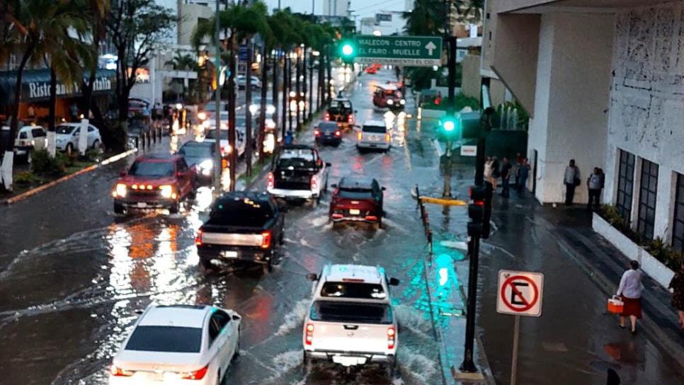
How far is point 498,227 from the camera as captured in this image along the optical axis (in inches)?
1133

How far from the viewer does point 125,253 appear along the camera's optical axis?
23.7m

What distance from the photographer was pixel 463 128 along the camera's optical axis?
50.2m

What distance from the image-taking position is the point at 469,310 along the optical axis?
49.0 ft

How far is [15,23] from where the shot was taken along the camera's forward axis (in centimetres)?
3356

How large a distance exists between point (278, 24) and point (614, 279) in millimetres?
31974

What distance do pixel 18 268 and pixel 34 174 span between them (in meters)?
14.7

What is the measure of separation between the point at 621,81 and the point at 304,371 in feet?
56.4

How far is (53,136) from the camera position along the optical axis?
3838 centimetres

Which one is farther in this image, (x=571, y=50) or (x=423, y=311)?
(x=571, y=50)

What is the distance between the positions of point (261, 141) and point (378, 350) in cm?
3024

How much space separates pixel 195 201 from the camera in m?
32.6

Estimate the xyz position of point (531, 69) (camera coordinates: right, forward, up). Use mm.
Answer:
(7249, 36094, 4702)

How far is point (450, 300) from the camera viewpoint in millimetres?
19969

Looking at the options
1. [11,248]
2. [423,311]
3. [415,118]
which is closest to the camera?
[423,311]

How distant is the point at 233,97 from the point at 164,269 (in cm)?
1620

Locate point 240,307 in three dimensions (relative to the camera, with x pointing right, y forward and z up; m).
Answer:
(-2.05, 19.00, -2.32)

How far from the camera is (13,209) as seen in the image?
29750 millimetres

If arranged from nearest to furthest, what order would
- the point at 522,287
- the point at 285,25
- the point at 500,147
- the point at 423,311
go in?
the point at 522,287 → the point at 423,311 → the point at 500,147 → the point at 285,25

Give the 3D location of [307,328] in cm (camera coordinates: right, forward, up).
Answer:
(-52, 1436, -208)

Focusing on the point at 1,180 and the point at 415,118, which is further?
the point at 415,118

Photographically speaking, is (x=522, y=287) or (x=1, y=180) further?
(x=1, y=180)

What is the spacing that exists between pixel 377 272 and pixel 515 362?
3.95 meters
